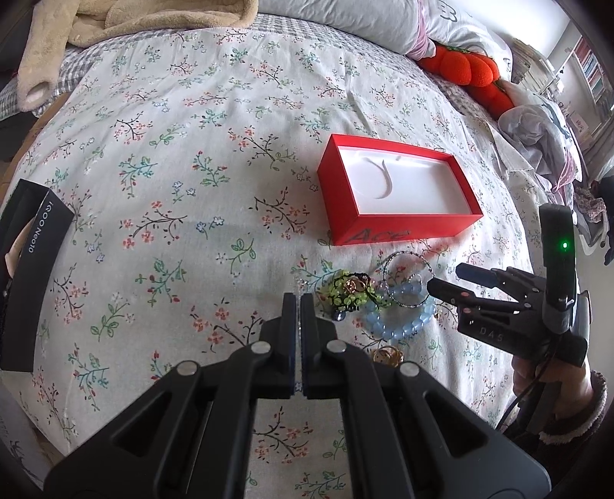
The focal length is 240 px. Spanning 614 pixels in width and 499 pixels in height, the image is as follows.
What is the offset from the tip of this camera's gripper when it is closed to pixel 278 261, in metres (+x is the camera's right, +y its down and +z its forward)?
(-0.015, -0.018, 0.070)

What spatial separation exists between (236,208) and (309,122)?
0.158 metres

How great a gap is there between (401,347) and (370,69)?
0.476 metres

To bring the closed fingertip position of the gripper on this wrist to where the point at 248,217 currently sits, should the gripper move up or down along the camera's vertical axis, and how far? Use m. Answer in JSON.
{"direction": "up", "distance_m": 0.056}

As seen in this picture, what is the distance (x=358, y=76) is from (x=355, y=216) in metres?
0.353

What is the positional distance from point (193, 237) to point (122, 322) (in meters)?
0.095

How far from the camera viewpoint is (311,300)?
11.5 cm

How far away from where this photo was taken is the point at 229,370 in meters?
0.065

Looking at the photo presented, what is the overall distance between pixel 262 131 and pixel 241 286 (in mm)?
182

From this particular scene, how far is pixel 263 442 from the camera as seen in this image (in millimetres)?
130

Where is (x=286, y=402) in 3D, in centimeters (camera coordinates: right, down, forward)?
(-0.7, 12.2, 14.9)

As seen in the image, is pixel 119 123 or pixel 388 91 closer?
pixel 119 123

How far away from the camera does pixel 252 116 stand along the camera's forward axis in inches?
10.34

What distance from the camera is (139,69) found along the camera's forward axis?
0.280 metres

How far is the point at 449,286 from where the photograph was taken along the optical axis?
180 mm

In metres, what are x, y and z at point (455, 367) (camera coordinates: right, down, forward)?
(0.168, 0.134, 0.182)

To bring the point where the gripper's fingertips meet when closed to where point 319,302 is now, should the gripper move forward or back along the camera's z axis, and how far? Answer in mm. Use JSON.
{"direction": "forward", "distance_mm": 65}

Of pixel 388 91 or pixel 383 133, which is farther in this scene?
pixel 388 91

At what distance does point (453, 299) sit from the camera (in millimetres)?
167

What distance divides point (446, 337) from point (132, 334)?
11.56 inches

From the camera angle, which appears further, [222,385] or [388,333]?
[388,333]

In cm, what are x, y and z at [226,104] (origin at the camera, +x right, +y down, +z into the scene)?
(-9.2, -17.9, 26.2)

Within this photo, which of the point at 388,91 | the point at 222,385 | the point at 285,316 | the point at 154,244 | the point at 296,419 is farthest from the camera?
the point at 388,91

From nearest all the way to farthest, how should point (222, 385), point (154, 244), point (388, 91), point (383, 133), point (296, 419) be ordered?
point (222, 385) < point (296, 419) < point (154, 244) < point (383, 133) < point (388, 91)

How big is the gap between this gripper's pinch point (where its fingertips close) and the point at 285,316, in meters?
0.033

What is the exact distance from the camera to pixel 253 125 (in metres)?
0.256

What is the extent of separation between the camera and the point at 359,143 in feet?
0.721
